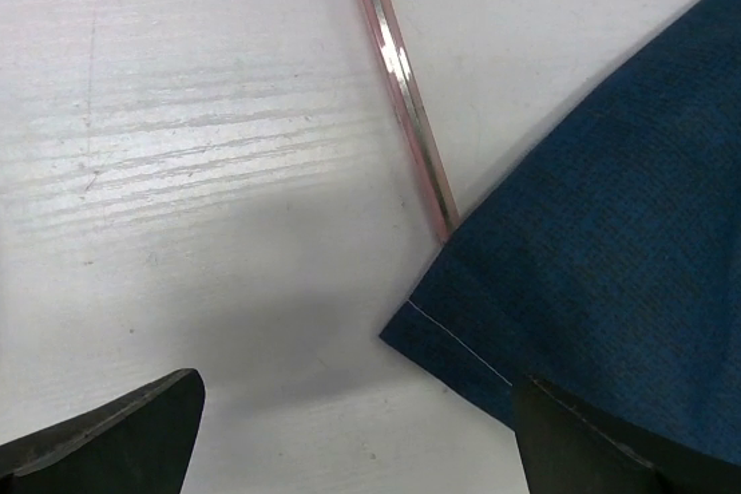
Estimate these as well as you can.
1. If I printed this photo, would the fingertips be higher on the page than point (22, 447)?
Yes.
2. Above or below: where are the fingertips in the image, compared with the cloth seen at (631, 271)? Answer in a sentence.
The fingertips appear below the cloth seen at (631, 271) in the image.
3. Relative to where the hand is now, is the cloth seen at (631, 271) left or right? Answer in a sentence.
That's right.
